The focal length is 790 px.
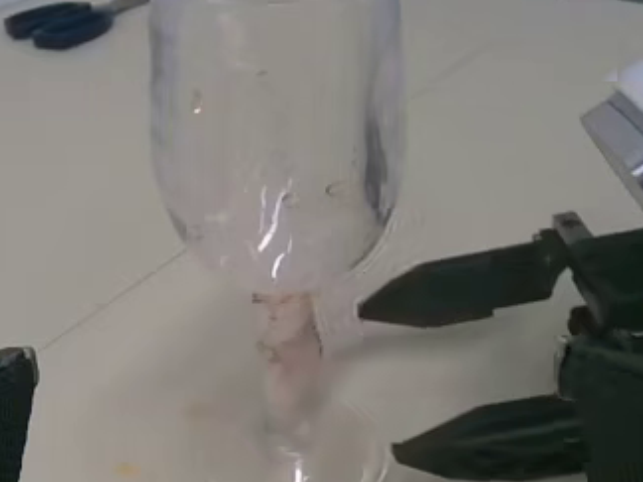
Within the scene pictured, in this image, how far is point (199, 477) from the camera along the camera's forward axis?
27.3 centimetres

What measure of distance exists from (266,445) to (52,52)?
1.518ft

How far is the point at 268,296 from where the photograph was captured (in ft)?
0.74

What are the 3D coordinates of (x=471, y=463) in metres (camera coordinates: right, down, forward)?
(0.047, 0.071, 0.246)

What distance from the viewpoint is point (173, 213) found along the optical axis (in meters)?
0.21

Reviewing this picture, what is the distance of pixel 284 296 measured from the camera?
8.86 inches

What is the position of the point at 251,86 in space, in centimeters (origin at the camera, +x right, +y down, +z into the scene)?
(-1.7, -3.6, 18.5)

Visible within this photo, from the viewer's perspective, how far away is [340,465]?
11.02 inches

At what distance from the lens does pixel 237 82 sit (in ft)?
0.61

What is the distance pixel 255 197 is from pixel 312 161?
0.056 feet

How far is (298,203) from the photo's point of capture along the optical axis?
0.20 metres

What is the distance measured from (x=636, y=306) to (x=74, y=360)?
21.5 centimetres

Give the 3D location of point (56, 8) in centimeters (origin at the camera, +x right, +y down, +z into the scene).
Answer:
(-23.4, -20.5, 68.3)

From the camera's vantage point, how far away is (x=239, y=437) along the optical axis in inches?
11.33

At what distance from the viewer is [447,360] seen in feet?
1.05
